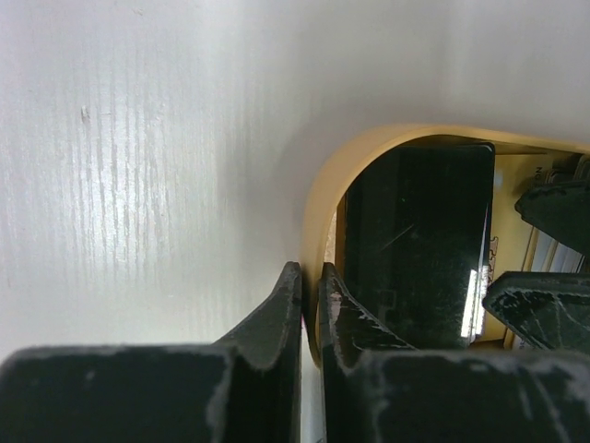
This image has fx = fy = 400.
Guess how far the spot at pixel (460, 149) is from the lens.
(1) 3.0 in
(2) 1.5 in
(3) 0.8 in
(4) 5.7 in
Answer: (4) 5.7 in
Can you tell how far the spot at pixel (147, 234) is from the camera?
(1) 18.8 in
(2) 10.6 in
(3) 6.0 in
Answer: (3) 6.0 in
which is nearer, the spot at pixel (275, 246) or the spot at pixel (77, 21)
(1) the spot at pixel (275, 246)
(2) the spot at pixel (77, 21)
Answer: (2) the spot at pixel (77, 21)
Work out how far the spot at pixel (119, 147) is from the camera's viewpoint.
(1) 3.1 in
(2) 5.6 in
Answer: (2) 5.6 in
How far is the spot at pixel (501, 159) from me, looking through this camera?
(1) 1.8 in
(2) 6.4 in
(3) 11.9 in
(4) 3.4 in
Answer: (2) 6.4 in
